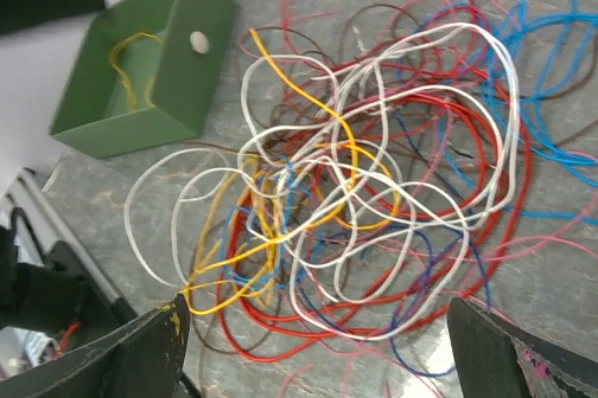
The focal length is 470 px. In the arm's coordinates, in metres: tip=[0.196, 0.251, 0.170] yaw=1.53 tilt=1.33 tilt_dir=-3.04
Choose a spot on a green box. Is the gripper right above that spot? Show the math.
Green box: at (188, 1)
Going straight down, the gripper lands at: (454, 375)
Offset right in the image ≈ -0.206 m
Offset up in the image ≈ 0.378 m
Image right, in the arm's axes = (cos(yaw), sin(yaw)) = (cos(1.53), sin(1.53)) = (0.041, 0.999)
Image up, in the arm's axes = (-sin(yaw), cos(yaw)) = (-0.999, 0.041)
Move = offset right * image right + offset up * image up = -0.206 * (0.041, 0.999) + 0.378 * (-0.999, 0.041) = (-0.386, -0.190) m
Target = tip + move = (0.196, 0.251) + (-0.386, -0.190) = (-0.190, 0.061) m
Length of the move = sqrt((-0.386)^2 + (-0.190)^2) = 0.430 m
Lined up (within 0.02 m)? 0.430 >= 0.02, so no
